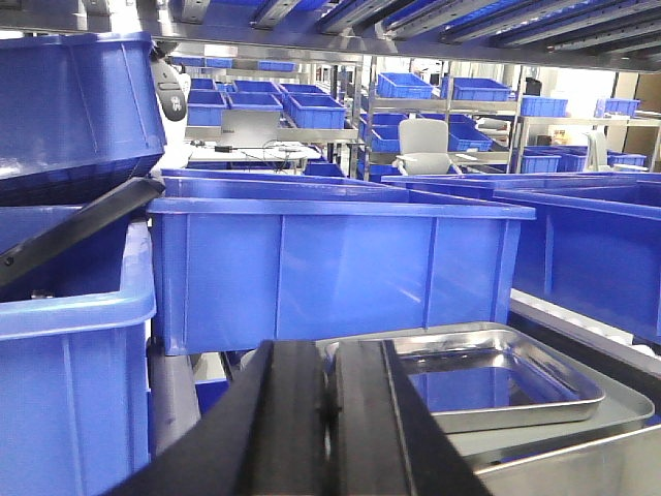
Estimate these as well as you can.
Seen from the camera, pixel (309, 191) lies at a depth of 94 cm.
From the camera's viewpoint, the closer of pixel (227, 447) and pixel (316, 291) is pixel (227, 447).
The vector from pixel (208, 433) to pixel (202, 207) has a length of 48 cm.
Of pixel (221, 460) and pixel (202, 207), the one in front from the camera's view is pixel (221, 460).
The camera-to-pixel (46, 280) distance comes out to 65 cm.
